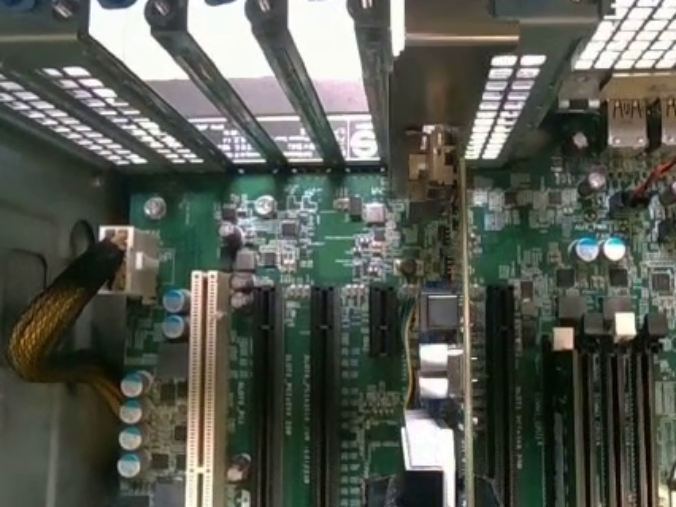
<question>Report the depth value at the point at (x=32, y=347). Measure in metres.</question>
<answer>Somewhere near 0.167 metres.</answer>
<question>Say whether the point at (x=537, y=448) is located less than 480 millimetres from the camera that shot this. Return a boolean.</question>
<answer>True</answer>
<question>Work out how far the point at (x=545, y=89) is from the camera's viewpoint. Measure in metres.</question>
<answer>Roughly 0.153 metres from the viewpoint.</answer>
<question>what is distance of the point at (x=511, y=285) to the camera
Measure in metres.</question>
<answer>Depth: 0.213 metres.</answer>
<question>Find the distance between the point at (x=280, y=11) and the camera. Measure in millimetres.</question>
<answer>It's about 125 millimetres away.</answer>
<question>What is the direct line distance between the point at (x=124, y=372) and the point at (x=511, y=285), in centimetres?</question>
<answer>They're about 14.3 centimetres apart.</answer>
